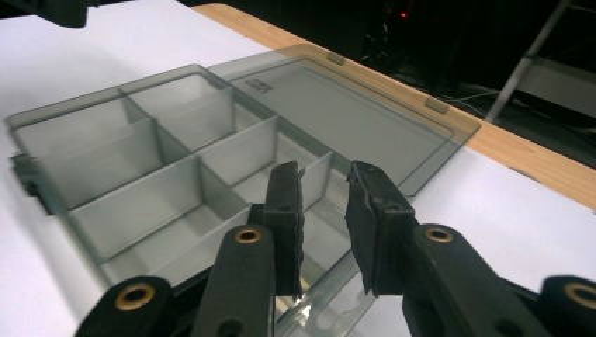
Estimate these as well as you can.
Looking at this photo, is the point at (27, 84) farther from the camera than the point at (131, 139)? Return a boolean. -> true
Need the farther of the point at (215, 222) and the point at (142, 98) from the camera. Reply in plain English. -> It's the point at (142, 98).
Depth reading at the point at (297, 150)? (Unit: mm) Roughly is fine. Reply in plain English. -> 210 millimeters from the camera.
